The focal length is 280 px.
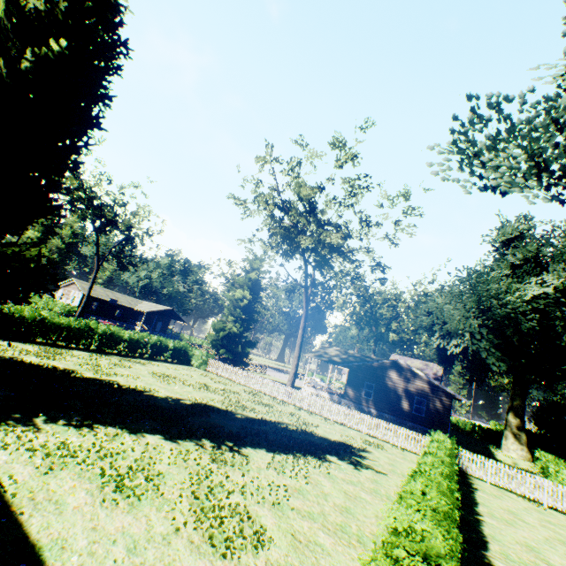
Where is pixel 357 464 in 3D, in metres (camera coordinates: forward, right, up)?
(13.42, 3.54, -8.62)

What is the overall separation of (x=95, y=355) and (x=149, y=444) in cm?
1586

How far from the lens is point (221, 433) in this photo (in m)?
12.3

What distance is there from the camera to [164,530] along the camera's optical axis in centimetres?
570

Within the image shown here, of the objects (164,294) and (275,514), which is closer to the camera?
(275,514)

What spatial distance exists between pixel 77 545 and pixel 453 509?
745 cm

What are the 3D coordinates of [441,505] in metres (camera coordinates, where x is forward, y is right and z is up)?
(6.38, 3.58, -5.02)

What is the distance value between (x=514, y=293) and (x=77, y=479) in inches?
1278

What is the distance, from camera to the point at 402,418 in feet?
91.8

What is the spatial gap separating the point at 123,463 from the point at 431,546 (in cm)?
745

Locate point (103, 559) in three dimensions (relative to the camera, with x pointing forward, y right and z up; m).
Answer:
(4.66, -2.95, -4.55)

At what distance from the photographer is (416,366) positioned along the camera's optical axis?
65.9 metres

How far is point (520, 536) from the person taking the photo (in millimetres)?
10531

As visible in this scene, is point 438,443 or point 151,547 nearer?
point 151,547

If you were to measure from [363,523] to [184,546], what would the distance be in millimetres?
5404

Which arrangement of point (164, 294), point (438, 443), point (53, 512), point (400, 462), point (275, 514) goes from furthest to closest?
point (164, 294) → point (400, 462) → point (438, 443) → point (275, 514) → point (53, 512)

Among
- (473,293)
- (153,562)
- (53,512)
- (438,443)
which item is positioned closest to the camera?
(153,562)

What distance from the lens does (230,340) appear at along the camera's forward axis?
3750 centimetres

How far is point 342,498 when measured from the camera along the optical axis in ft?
30.9

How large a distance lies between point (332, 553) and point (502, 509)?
11.8m

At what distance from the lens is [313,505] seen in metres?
8.40

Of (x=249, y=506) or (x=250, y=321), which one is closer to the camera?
(x=249, y=506)

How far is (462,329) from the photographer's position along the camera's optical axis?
32.8 metres
